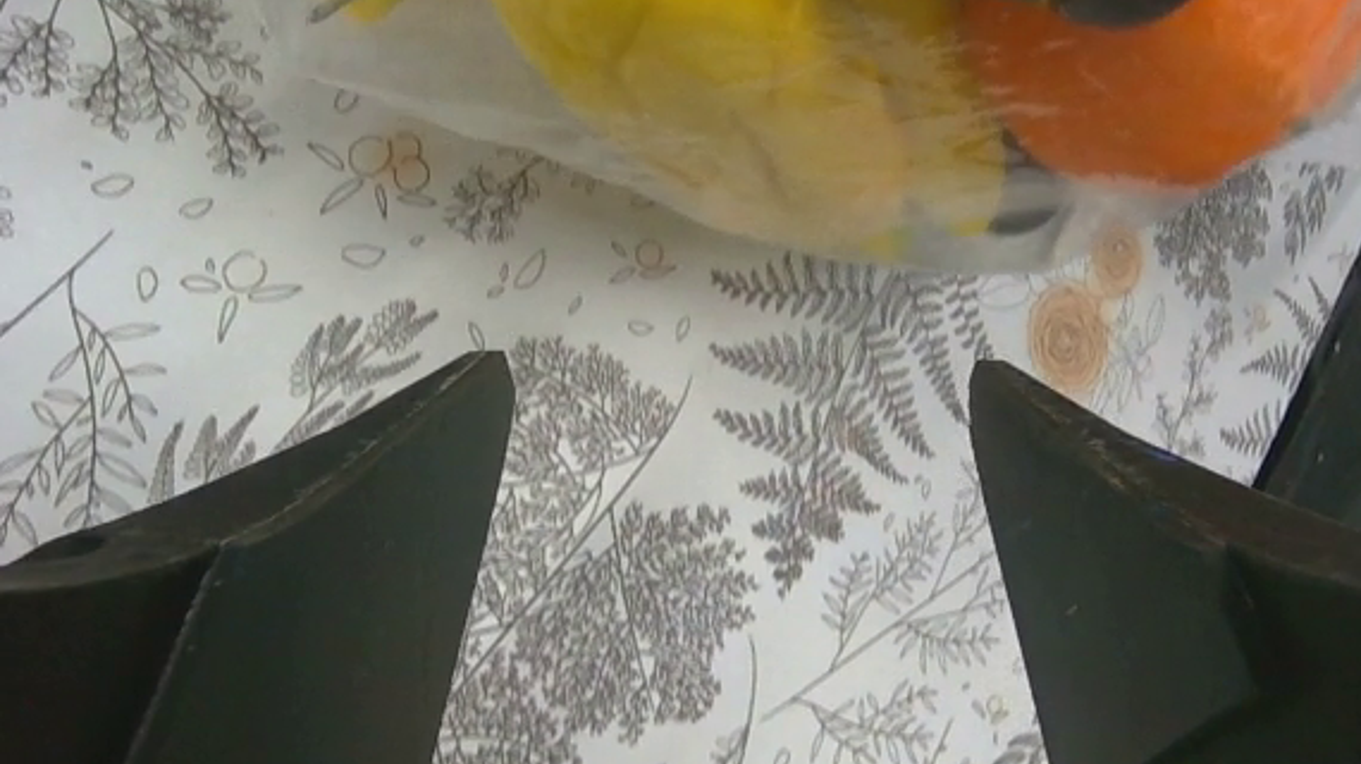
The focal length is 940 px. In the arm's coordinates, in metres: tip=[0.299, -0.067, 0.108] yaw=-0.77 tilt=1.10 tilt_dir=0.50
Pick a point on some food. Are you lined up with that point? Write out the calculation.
Food: at (1180, 99)
Going straight down, the gripper lands at: (549, 384)
Gap right in the picture ≈ 0.070 m
Gap up in the picture ≈ 0.048 m
Picture right, in the arm's axes = (cos(yaw), sin(yaw)) = (cos(-0.77), sin(-0.77)) = (0.718, -0.696)
Picture up, in the arm's axes = (-sin(yaw), cos(yaw)) = (0.696, 0.718)
Move = gap right × picture right + gap up × picture up = 0.070 × (0.718, -0.696) + 0.048 × (0.696, 0.718) = (0.084, -0.014) m
Goal = tip + move = (0.299, -0.067) + (0.084, -0.014) = (0.383, -0.081) m
Distance to move = √(0.084² + (-0.014)²) = 0.085 m
Lined up (within 0.02 m)? 0.085 ≥ 0.02, so no
